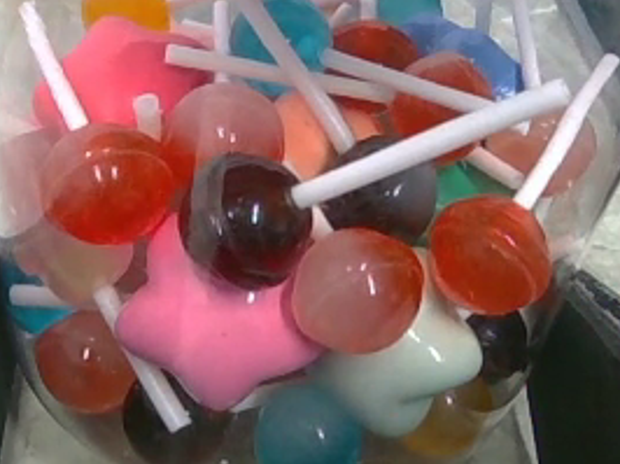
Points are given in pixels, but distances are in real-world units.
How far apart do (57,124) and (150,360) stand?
0.095 feet

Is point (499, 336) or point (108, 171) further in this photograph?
point (499, 336)

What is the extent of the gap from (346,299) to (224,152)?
20 mm

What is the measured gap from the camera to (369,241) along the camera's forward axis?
9.4 centimetres

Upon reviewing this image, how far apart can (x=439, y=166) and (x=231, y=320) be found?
0.03 metres

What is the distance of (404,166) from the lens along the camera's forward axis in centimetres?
8.8

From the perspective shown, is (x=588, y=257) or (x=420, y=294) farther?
(x=588, y=257)

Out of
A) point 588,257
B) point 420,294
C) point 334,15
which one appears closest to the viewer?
point 334,15

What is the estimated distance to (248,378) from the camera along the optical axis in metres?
0.10

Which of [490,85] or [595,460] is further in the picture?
[595,460]

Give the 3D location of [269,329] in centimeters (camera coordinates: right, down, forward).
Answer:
(-0.4, 1.0, 9.8)

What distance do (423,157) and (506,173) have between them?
0.044 feet

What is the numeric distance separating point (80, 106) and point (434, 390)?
51 millimetres

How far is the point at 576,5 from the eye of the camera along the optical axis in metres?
0.08

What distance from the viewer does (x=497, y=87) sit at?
8.4cm

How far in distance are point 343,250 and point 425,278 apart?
0.045ft

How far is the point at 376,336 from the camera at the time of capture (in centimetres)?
10.0

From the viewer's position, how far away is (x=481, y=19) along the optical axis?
0.08 metres

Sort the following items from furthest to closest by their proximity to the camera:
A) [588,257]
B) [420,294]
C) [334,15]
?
[588,257]
[420,294]
[334,15]

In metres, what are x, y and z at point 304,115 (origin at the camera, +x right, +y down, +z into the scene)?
(-0.001, -0.011, 0.085)

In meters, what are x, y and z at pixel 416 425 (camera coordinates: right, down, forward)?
(0.013, 0.023, 0.113)

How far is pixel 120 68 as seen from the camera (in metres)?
0.09

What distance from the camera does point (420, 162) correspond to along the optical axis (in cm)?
8.8
